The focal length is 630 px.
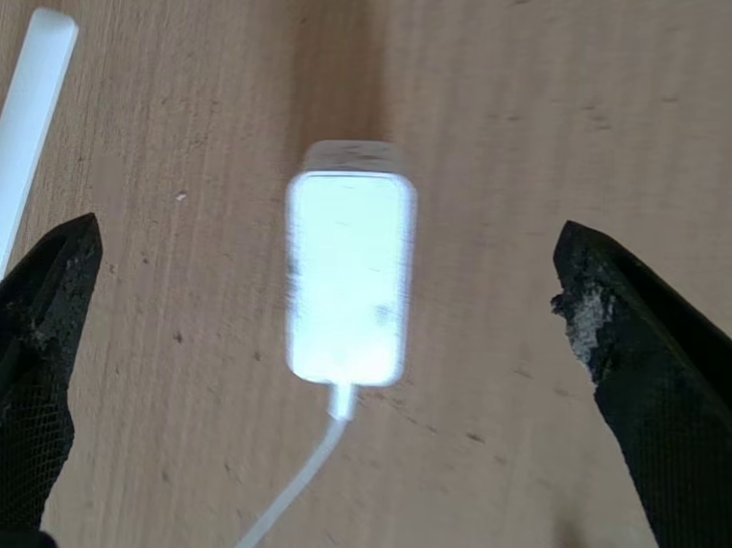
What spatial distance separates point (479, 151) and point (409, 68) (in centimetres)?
3.7

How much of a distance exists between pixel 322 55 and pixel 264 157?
4.0cm

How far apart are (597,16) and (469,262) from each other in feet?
0.294

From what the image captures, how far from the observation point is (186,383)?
215 mm

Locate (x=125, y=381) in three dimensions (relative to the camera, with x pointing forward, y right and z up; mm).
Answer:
(215, -86, -39)

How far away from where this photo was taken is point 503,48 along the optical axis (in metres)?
0.213

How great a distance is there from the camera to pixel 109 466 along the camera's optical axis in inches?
8.46

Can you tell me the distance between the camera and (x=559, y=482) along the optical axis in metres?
0.213

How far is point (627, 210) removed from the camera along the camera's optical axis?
0.213 m

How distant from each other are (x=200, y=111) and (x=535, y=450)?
6.35 inches

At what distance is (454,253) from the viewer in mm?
214

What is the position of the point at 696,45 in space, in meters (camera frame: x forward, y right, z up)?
(0.213, 0.104, 0.073)

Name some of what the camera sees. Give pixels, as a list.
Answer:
- adapter (350, 281)

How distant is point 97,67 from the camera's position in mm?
215

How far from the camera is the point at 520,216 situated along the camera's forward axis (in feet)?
0.700
